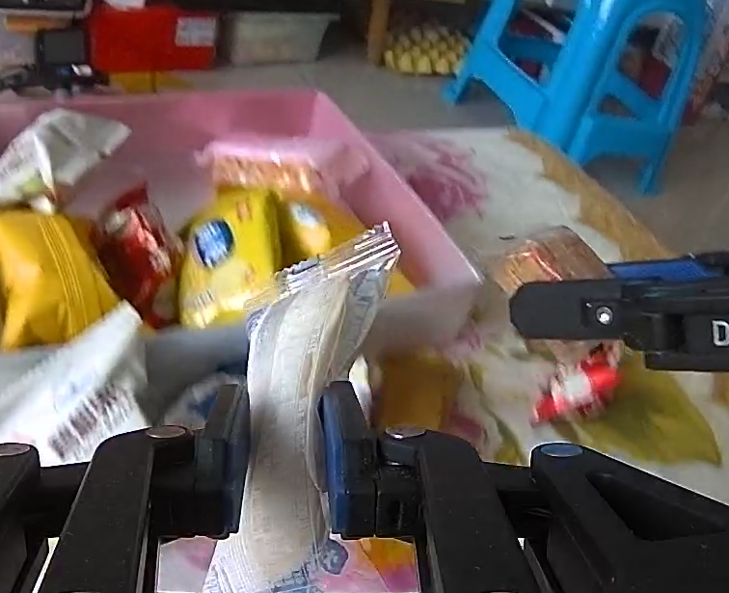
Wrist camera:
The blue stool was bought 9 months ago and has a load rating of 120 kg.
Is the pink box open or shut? Open
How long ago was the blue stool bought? The blue stool was bought 9 months ago.
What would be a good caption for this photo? A gripper holds a wrapped snack in front of a pink box of colourful packets.
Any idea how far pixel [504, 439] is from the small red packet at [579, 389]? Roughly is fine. 0.05 metres
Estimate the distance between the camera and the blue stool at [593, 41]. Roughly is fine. 1.11 metres
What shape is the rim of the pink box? Rectangular
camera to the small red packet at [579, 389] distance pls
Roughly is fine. 0.36 metres
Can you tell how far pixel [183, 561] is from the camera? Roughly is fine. 0.26 metres
